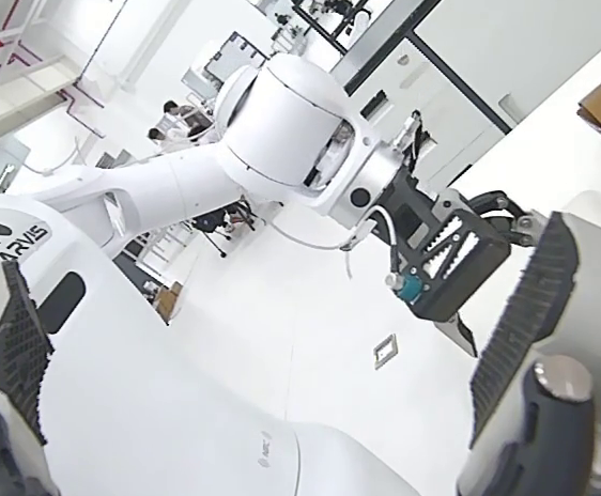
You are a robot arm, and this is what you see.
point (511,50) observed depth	1.006 metres
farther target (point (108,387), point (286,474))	Point (286,474)
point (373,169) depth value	0.378 metres
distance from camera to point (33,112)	5.497 metres
